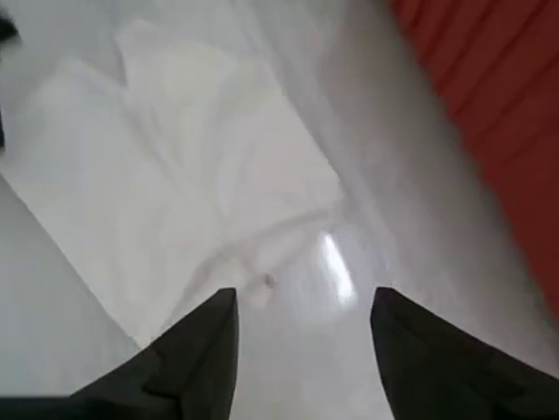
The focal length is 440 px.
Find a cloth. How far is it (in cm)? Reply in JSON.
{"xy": [192, 164], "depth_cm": 45.5}
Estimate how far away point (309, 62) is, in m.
0.484
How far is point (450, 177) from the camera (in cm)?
42.8
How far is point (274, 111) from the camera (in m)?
0.468
